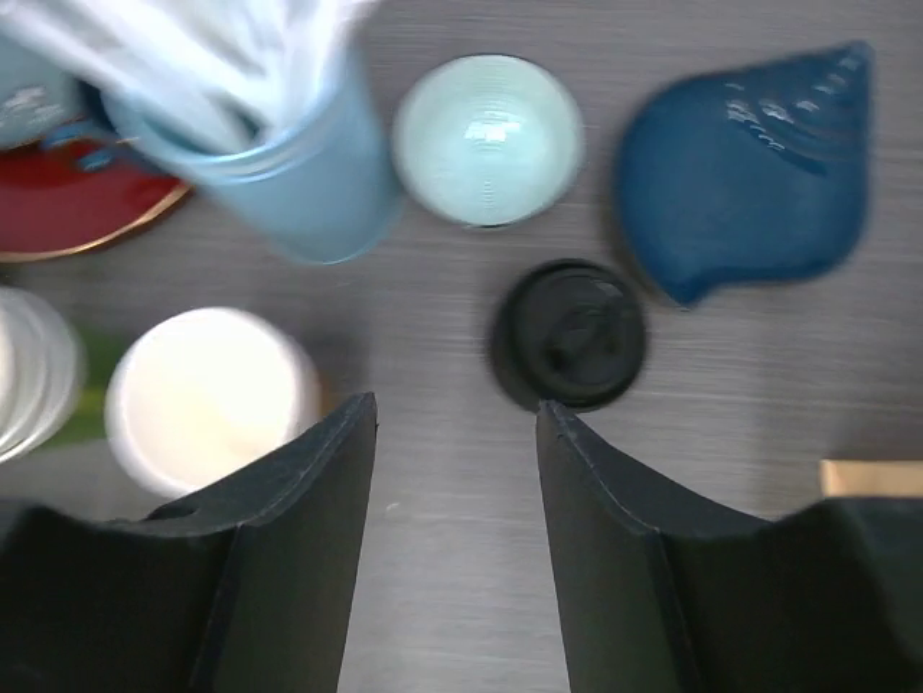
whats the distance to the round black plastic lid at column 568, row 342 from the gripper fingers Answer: about 18 cm
